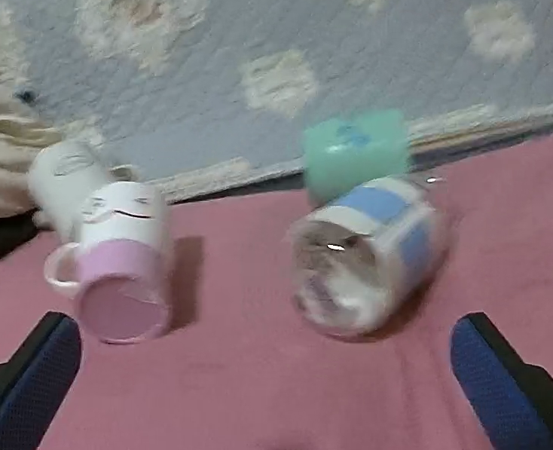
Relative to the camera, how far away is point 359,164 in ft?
1.22

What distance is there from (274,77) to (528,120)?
31.2cm

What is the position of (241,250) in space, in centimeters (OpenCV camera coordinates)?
(-2.9, 2.1, 38.3)

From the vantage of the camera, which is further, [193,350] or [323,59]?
[323,59]

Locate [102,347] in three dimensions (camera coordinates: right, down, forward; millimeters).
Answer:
(-117, 85, 292)

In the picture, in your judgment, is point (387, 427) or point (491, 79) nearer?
point (387, 427)

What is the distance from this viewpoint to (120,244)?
0.29 meters

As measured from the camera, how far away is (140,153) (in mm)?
568

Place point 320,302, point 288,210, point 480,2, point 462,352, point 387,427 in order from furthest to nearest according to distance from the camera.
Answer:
point 480,2 > point 288,210 > point 320,302 > point 387,427 > point 462,352

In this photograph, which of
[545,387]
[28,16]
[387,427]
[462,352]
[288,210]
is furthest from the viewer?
[28,16]

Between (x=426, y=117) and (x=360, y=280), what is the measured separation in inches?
12.00

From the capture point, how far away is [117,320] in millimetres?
284

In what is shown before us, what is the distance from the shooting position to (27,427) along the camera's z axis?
8.0 cm

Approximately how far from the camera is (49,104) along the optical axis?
59.6 centimetres

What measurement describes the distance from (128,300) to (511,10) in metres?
0.55

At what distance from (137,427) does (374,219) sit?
7.09 inches

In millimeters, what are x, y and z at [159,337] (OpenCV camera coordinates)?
(-78, 76, 298)

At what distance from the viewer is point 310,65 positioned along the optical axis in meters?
0.54

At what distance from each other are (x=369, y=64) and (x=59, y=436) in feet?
1.62

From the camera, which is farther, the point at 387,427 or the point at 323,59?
the point at 323,59

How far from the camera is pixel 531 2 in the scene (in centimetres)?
48.3

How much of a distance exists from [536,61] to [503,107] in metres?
0.09

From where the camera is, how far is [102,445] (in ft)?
0.73
